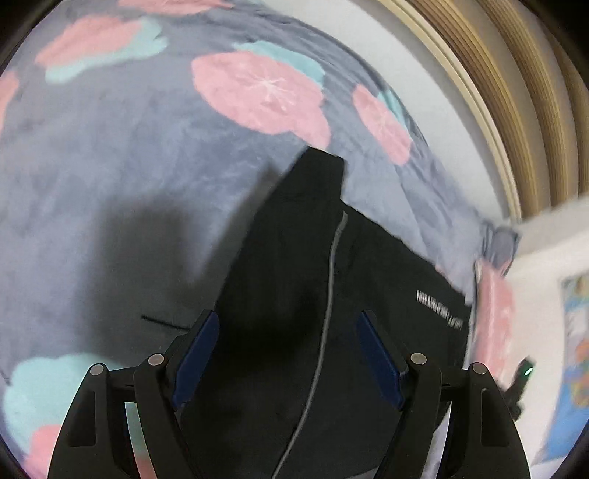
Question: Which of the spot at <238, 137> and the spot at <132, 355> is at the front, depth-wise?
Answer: The spot at <132, 355> is closer.

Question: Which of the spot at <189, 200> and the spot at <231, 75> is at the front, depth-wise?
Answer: The spot at <189, 200> is closer.

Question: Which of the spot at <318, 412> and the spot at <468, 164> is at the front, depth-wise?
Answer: The spot at <318, 412> is closer.

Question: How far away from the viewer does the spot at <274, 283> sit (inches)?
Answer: 6.0 in or so.

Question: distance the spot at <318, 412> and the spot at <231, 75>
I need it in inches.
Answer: About 14.2 in, straight-line.

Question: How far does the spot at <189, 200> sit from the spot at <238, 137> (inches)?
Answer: approx 3.5 in

